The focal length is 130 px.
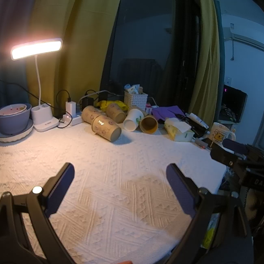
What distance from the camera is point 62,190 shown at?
0.258 feet

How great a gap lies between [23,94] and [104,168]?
0.42m

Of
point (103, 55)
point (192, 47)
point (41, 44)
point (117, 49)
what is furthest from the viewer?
point (192, 47)

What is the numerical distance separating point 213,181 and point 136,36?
2.772 feet

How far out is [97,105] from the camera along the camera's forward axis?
59.9cm

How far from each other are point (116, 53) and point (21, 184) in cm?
70.3

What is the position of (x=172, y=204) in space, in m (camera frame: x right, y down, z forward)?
(0.089, 0.151, 0.220)

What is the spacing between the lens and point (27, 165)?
0.717 feet

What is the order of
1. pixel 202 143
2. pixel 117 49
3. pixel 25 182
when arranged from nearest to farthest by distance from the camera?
1. pixel 25 182
2. pixel 202 143
3. pixel 117 49

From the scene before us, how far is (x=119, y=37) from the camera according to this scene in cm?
54.2

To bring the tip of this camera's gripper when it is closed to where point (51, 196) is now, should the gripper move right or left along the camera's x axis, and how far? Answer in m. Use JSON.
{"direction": "left", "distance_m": 0.038}

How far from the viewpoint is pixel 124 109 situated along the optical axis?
0.62 meters

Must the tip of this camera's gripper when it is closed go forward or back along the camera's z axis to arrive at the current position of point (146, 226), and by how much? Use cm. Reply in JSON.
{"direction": "forward", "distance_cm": 4.2}

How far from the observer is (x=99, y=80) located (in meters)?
0.54

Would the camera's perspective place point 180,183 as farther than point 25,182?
No

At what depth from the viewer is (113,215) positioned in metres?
0.18

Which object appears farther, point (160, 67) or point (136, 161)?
point (160, 67)

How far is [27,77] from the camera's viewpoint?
30.3 cm

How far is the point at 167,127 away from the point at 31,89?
57.5 centimetres

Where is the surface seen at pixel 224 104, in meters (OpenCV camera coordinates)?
(1.358, -0.391, 1.401)

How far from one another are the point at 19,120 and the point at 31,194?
374 millimetres

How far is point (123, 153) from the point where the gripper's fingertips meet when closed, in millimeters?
230

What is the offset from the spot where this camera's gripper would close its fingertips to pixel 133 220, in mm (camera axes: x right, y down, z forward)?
(21, 122, 50)

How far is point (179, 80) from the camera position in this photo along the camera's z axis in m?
1.06

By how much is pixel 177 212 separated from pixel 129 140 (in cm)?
28.0

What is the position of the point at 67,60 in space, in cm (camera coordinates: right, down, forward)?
(-24.7, -29.0, 38.8)

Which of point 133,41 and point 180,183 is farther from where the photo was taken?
point 133,41
